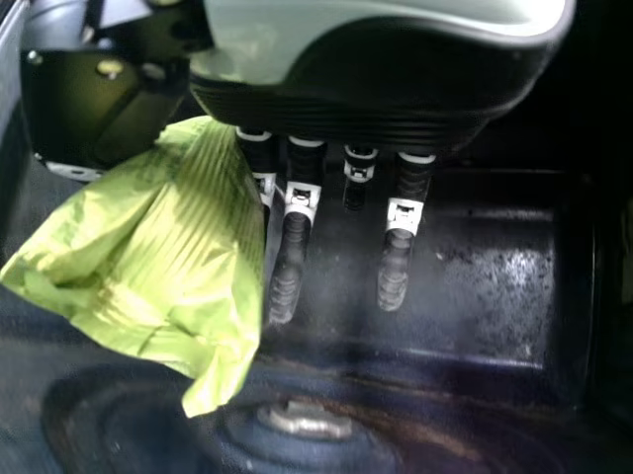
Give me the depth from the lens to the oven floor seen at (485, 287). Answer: The oven floor seen at (485, 287) is at a depth of 287 mm.
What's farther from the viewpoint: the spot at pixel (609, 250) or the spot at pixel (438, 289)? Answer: Checking the spot at pixel (609, 250) against the spot at pixel (438, 289), the farther from the camera turns out to be the spot at pixel (438, 289).
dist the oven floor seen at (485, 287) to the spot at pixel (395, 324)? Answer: distance from the oven floor seen at (485, 287) to the spot at pixel (395, 324) is roughly 84 mm
